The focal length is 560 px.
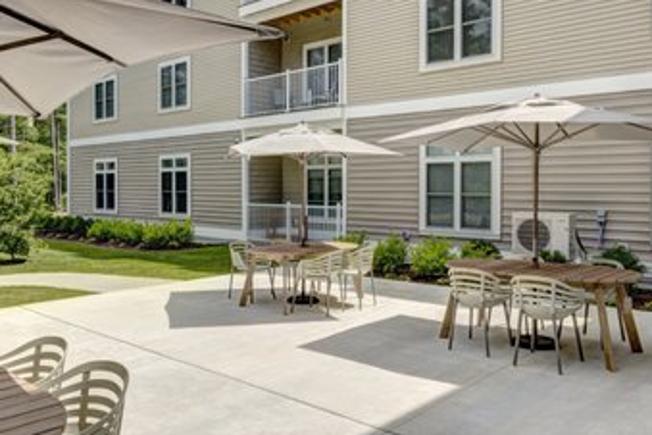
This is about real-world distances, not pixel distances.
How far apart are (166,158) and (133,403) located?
1397cm

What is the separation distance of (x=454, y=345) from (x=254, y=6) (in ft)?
36.7

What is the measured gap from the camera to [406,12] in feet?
38.8

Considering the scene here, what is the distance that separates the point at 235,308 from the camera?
26.0 ft

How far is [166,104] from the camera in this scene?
17.7 meters

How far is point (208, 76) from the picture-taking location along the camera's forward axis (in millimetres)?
16272

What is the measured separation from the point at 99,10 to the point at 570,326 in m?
6.60

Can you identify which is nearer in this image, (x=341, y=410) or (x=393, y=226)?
(x=341, y=410)

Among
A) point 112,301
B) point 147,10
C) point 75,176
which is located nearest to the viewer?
point 147,10

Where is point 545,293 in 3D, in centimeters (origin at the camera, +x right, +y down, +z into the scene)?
(209, 72, 559)

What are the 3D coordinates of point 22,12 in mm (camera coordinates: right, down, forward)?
(-1580, -1064, 2740)

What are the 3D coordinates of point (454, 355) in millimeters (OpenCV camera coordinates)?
(1295, 1394, 5890)

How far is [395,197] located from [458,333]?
5.70 meters

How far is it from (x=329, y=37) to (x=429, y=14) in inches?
160

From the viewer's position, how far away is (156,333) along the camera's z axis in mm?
6482

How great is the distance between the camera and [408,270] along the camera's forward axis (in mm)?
11078

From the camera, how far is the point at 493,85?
10714mm

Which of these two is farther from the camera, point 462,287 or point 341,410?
point 462,287

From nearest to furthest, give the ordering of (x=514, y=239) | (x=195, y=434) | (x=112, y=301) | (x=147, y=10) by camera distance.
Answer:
(x=147, y=10)
(x=195, y=434)
(x=112, y=301)
(x=514, y=239)

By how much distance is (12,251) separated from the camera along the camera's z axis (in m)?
12.8

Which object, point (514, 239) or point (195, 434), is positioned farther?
point (514, 239)

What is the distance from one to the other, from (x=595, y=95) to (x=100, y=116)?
16708 millimetres

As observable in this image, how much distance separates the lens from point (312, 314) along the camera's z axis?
25.2ft
